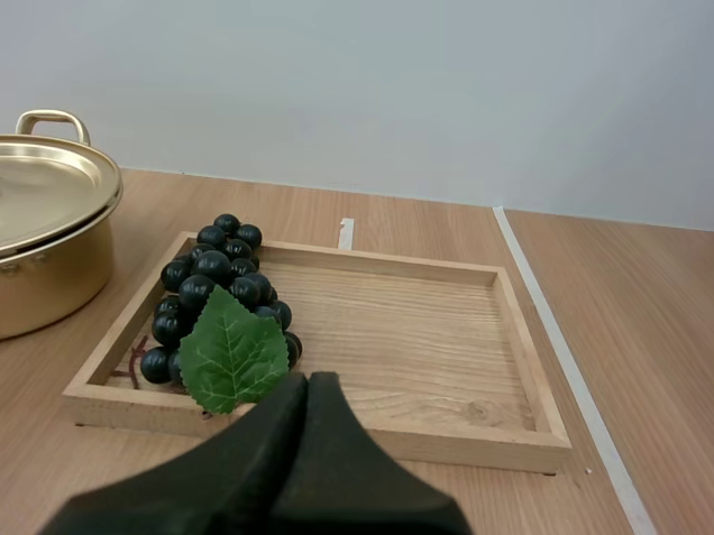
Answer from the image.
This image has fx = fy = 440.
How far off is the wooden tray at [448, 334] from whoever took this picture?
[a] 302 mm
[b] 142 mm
a
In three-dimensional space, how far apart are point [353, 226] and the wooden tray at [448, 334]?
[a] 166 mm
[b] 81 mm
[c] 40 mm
a
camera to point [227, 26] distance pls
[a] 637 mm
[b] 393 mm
b
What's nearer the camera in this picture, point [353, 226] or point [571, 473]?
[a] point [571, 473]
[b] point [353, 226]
a
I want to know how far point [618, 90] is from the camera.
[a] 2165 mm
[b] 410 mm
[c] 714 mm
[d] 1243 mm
b
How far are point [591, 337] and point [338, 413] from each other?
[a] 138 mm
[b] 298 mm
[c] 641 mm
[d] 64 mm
b
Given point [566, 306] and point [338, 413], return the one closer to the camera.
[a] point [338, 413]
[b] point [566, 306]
a
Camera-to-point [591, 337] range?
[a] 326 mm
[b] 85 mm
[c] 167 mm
a
